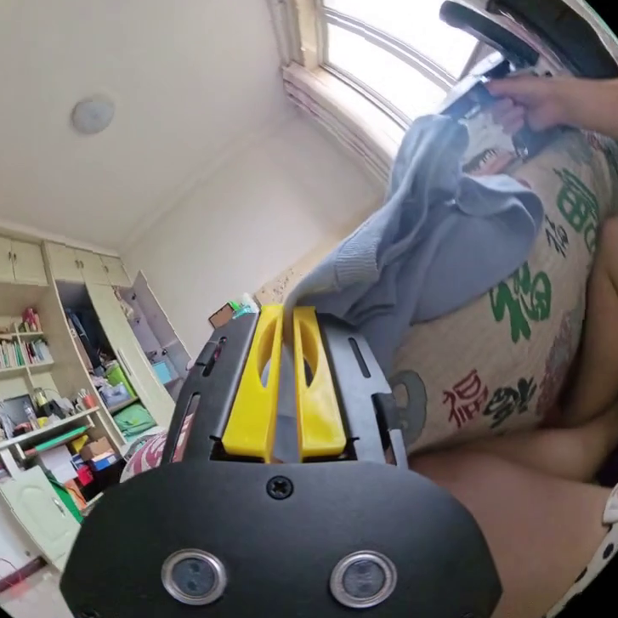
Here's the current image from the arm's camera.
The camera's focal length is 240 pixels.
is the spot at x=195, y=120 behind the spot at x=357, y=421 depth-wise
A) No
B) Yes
B
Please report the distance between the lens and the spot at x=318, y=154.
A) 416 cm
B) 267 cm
B
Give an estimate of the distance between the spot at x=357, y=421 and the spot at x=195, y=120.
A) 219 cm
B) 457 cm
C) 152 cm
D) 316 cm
D
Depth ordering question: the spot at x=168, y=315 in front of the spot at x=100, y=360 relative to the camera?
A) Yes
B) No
B
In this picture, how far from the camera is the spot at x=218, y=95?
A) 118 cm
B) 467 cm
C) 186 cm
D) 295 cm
C
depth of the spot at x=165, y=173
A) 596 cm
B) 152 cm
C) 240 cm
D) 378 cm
C
